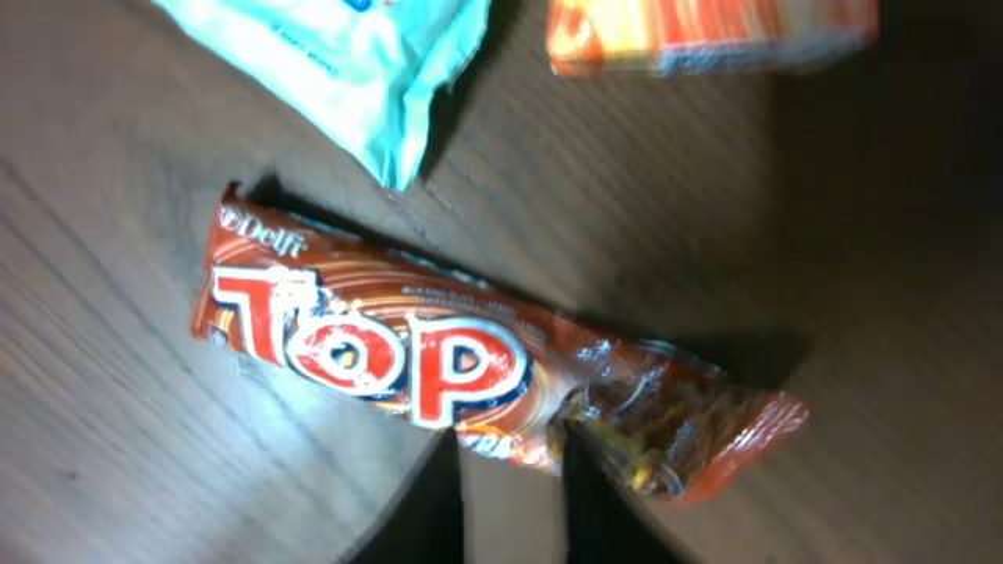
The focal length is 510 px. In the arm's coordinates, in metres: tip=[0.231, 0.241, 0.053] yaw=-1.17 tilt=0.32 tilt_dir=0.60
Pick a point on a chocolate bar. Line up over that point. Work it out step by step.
Chocolate bar: at (376, 353)
Where the gripper would land: (507, 389)
Error right in the image ≈ -0.035 m
Error up in the image ≈ 0.009 m
Image right, in the arm's axes = (cos(yaw), sin(yaw)) = (cos(-1.17), sin(-1.17)) = (0.390, -0.921)
Image up, in the arm's axes = (-sin(yaw), cos(yaw)) = (0.921, 0.390)
Move = error right × image right + error up × image up = -0.035 × (0.390, -0.921) + 0.009 × (0.921, 0.390) = (-0.005, 0.036) m
Goal = tip + move = (0.231, 0.241) + (-0.005, 0.036) = (0.226, 0.277) m
Length of the move = √((-0.005)² + 0.036²) = 0.036 m
Already lined up (within 0.02 m)? 0.036 ≥ 0.02, so no
